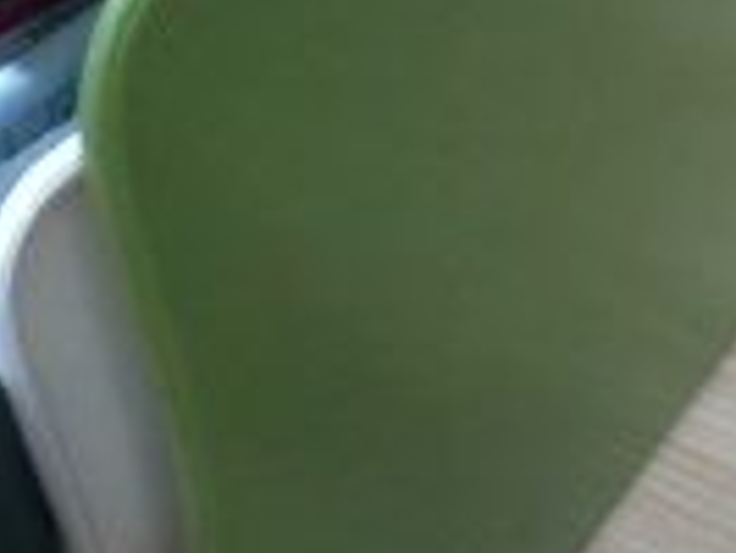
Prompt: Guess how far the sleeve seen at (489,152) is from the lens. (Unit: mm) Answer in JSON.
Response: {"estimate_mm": 122}

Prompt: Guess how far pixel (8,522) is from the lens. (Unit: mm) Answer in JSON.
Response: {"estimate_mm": 81}

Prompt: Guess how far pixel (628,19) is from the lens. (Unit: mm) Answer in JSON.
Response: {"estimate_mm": 136}

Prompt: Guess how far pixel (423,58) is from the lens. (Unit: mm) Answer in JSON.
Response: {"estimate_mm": 107}

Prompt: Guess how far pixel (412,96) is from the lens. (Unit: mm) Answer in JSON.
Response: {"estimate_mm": 107}

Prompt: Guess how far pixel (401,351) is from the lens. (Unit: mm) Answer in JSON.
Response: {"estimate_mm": 121}

